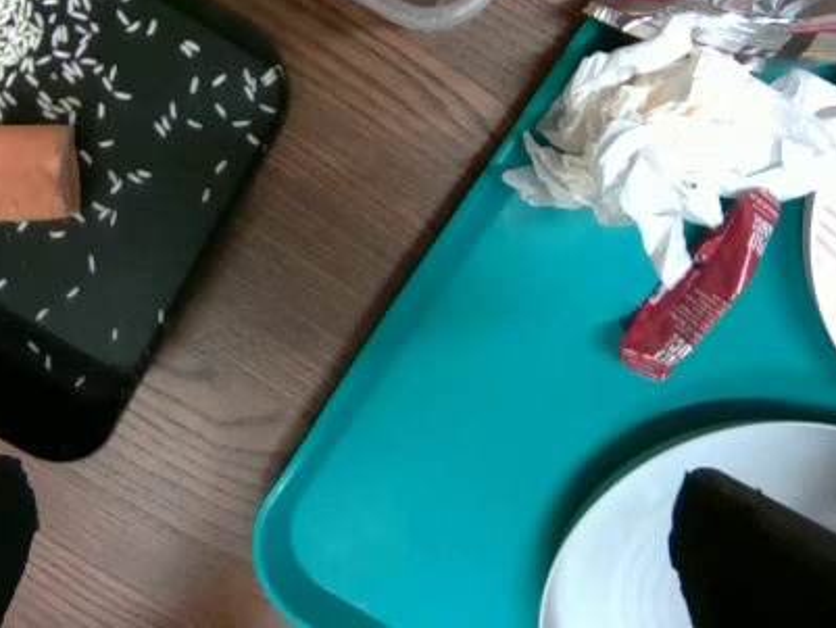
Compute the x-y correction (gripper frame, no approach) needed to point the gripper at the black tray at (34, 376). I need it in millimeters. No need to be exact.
left 141 / down 107
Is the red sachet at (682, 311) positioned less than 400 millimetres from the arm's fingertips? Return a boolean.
true
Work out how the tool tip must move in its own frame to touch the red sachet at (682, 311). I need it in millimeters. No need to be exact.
right 128 / down 63 / forward 155
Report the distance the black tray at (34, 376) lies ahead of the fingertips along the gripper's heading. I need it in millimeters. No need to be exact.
172
